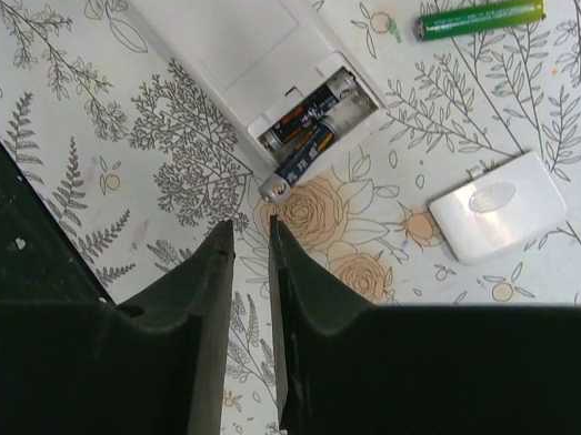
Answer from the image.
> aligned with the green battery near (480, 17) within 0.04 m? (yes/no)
no
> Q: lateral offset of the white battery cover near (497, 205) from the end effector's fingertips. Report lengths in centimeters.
right by 10.3 cm
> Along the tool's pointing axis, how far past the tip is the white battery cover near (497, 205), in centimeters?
~2.6 cm
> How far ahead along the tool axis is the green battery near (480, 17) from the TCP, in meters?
~0.069 m
